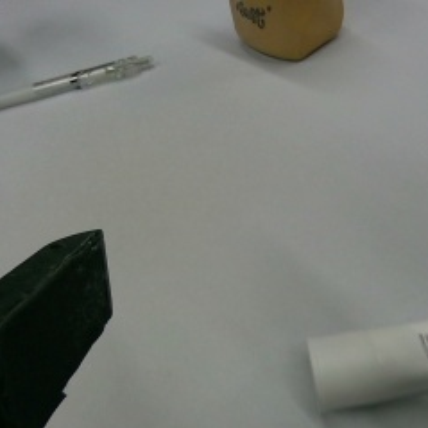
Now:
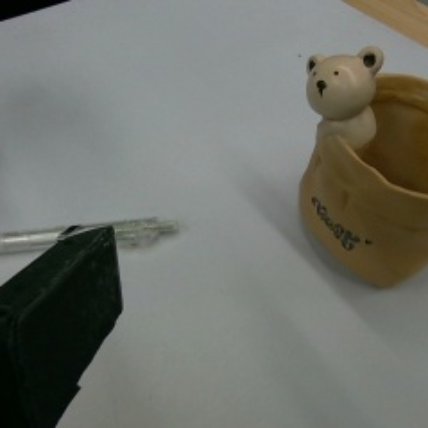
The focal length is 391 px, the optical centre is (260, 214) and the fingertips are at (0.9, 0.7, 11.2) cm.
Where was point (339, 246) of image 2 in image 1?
[257, 29]
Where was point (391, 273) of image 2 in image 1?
[301, 38]
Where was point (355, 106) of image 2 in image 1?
out of view
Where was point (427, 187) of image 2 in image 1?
out of view
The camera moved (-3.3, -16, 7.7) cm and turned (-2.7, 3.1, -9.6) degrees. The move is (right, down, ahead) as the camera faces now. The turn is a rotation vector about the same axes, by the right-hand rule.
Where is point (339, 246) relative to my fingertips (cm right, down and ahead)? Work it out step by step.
In image 1: (257, 29)
Lens distortion: small
With the camera's turn undone = (257, 29) rotated by (2.7, -3.1, 9.6) degrees = (269, 6)
Disparity in y = 6 - 246 = -240 px
Pixels from centre = 6 - 214 = -208 px
Depth = (focal length × move down - pixels from centre × move ahead) / disparity = (391 × (-16) - (-208) × 7.7) / (-240) = (-6256 - (-1601.6)) / (-240) = -4654.4 / (-240) = 19.4 cm
Right of the camera = (x - centre x) × depth / focal length = (339 - 260) × 19.4 / 391 = 3.9 cm
Down from the camera = (y - centre y) × depth / focal length = (246 - 214) × 19.4 / 391 = 1.6 cm
From the fingertips = (right, down, depth) - fingertips = (3.9, 1.6, 19.4) - (0.9, 0.7, 11.2) = (3.0, 0.9, 8.2) cm
Would the fingertips close on that exact spot? no
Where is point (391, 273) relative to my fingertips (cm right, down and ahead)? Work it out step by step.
In image 1: (301, 38)
Lens distortion: small
With the camera's turn undone = (301, 38) rotated by (2.7, -3.1, 9.6) degrees = (311, 24)
Disparity in y = 24 - 273 = -249 px
Pixels from centre = 24 - 214 = -190 px
Depth = (focal length × move down - pixels from centre × move ahead) / disparity = (391 × (-16) - (-190) × 7.7) / (-249) = (-6256 - (-1463)) / (-249) = -4793 / (-249) = 19.2 cm
Right of the camera = (x - centre x) × depth / focal length = (391 - 260) × 19.2 / 391 = 6.4 cm
Down from the camera = (y - centre y) × depth / focal length = (273 - 214) × 19.2 / 391 = 2.9 cm
From the fingertips = (right, down, depth) - fingertips = (6.4, 2.9, 19.2) - (0.9, 0.7, 11.2) = (5.5, 2.2, 8.0) cm
Would the fingertips close on that exact spot? no
